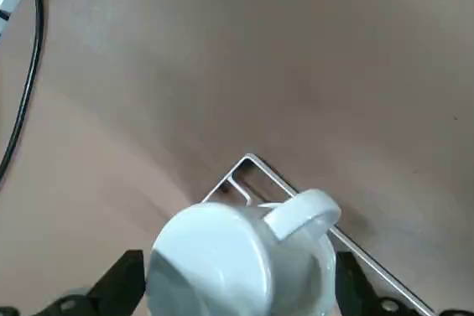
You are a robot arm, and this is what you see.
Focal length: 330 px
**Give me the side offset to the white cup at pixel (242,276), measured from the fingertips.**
Right: 0.1 inches.

